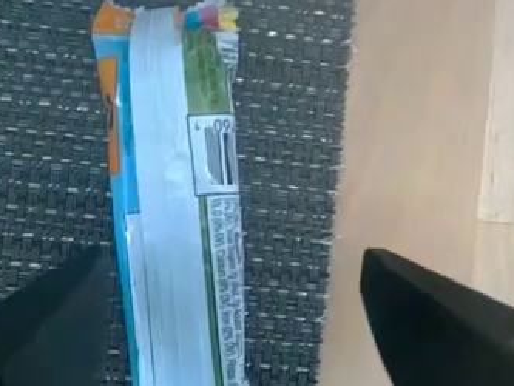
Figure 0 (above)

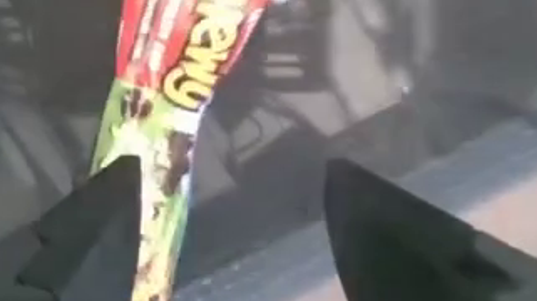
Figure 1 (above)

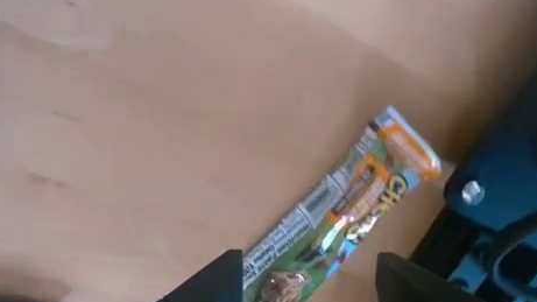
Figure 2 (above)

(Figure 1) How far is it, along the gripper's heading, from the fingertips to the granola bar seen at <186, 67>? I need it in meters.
0.024
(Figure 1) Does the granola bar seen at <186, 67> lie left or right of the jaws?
left
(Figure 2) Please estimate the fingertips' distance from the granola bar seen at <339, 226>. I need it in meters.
0.059
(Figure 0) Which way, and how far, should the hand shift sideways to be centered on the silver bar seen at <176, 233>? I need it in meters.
left by 0.013
